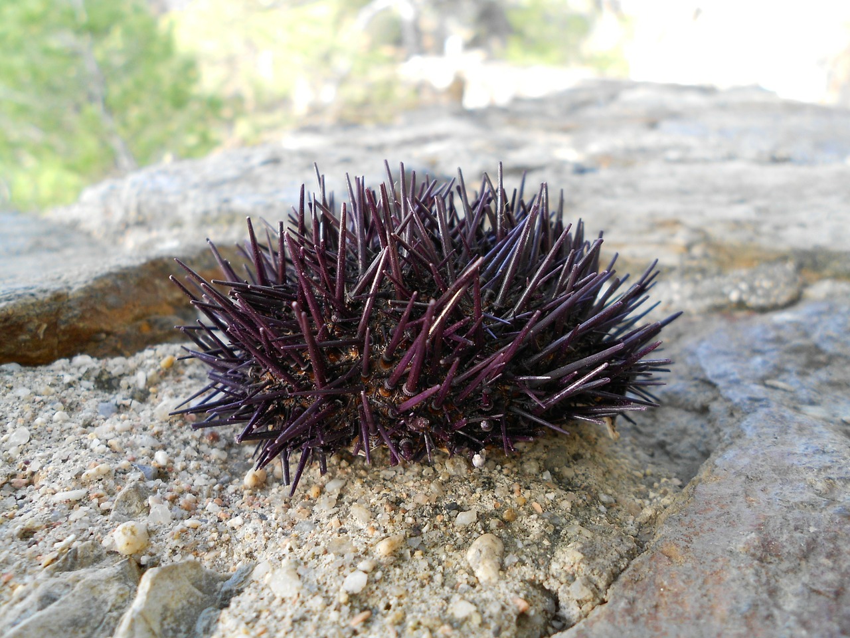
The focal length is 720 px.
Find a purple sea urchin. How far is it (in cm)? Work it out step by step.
Pixel: (418, 327)
Edges: (186, 334), (673, 318)
Apparent span = sqrt((673 - 186)**2 + (334 - 318)**2) = 487 px
Real span ~ 7.9 cm
Depth = focal length * real span / apparent span = 720 * 7.9 / 487 = 11.7 cm
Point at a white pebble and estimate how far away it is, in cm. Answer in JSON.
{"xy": [486, 558], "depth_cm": 11.0}
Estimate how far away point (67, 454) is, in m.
0.126
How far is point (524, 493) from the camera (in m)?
0.123
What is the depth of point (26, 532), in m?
0.110
